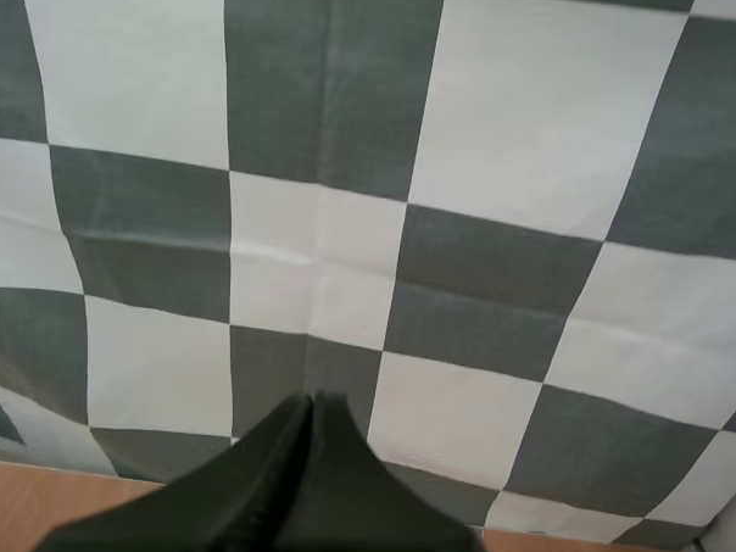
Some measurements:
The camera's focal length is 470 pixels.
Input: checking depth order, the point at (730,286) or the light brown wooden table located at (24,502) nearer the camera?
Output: the point at (730,286)
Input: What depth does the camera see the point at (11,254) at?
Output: 460 mm
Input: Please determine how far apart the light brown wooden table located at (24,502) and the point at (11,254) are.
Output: 292 mm
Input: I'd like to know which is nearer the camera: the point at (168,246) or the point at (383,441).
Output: the point at (168,246)
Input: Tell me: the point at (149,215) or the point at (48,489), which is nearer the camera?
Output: the point at (149,215)
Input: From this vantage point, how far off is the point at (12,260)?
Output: 463 mm
